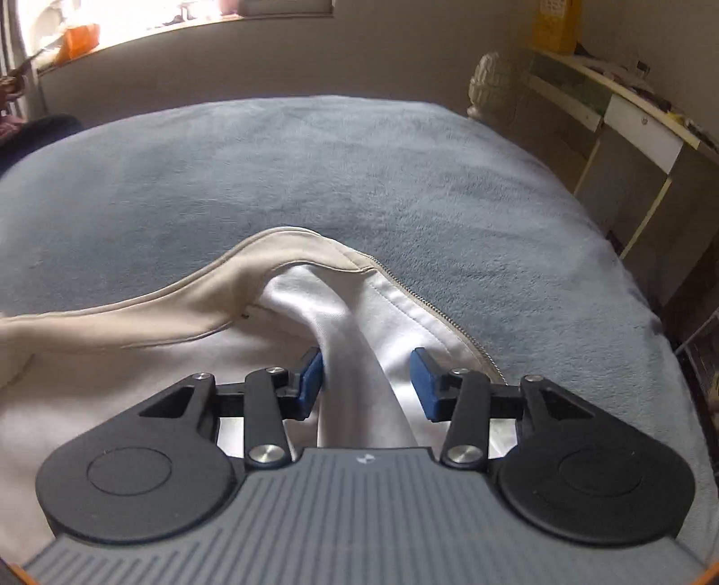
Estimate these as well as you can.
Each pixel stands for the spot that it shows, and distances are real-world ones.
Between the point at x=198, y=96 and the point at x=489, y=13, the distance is 112.1 centimeters.
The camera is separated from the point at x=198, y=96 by 103.6 centimeters.
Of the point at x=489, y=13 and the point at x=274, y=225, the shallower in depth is the point at x=274, y=225.
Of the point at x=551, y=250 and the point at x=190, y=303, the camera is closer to the point at x=190, y=303.
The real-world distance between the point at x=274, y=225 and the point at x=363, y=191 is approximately 9.7 centimeters.
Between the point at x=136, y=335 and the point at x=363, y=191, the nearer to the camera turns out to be the point at x=136, y=335.
